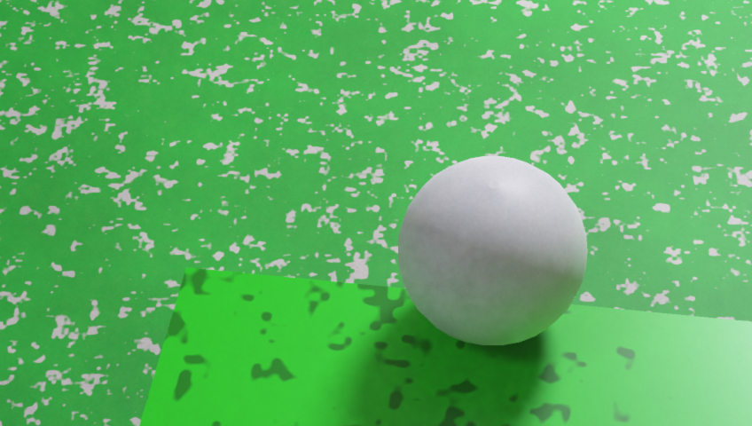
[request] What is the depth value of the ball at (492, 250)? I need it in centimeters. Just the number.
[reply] 42.7
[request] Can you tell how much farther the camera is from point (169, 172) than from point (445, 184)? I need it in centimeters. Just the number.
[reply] 6.7
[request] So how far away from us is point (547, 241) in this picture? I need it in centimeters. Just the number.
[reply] 43.0
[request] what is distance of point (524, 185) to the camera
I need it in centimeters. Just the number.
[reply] 43.4
